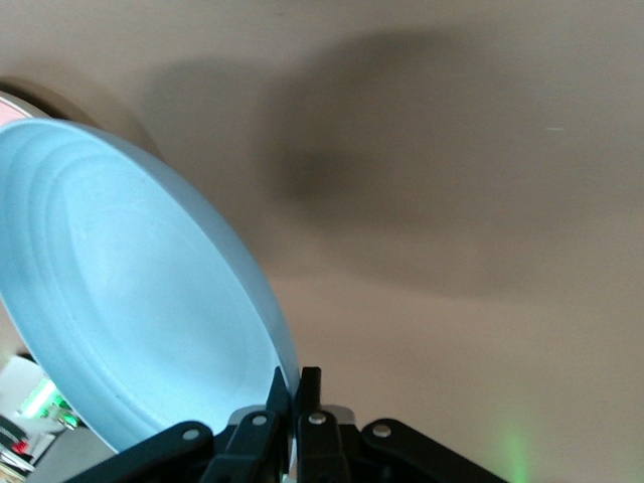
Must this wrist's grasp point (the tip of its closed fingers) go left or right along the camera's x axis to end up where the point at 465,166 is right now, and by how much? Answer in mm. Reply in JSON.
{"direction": "right", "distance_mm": 104}

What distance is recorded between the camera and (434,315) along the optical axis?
1.175 feet

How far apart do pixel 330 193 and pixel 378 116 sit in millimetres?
76

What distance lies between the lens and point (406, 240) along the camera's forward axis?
315mm

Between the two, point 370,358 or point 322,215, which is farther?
point 370,358

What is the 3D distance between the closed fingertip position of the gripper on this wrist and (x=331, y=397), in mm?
378

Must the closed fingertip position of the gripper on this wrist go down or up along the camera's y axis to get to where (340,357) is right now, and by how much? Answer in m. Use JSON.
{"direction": "down", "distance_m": 0.073}

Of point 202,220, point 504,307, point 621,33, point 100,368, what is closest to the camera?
point 202,220

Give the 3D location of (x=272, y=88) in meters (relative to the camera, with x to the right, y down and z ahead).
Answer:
(-0.036, -0.107, 0.268)

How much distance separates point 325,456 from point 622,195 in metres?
0.244

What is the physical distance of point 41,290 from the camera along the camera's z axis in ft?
0.637

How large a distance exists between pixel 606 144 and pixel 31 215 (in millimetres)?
299

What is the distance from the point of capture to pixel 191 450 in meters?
0.102

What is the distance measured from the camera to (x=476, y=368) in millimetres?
386

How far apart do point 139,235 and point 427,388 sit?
0.370 meters

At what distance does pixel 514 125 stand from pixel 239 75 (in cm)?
18.3

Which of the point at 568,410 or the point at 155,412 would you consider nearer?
the point at 155,412

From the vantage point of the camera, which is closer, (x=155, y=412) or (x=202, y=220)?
(x=202, y=220)

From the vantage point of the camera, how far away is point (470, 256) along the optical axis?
302mm

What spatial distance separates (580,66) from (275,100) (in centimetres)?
18.4

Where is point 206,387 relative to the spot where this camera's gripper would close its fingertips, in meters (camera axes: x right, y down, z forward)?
(-0.052, 0.018, 0.044)

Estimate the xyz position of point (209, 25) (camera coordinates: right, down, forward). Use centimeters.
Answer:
(-7.6, -14.4, 25.5)

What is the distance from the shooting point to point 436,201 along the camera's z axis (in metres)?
0.282

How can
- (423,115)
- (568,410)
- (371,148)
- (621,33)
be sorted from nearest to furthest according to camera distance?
(621,33)
(423,115)
(371,148)
(568,410)

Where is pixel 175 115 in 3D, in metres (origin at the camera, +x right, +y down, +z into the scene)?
(-0.119, -0.102, 0.310)

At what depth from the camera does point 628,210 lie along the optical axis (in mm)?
240

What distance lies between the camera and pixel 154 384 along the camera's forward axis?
8.64 inches
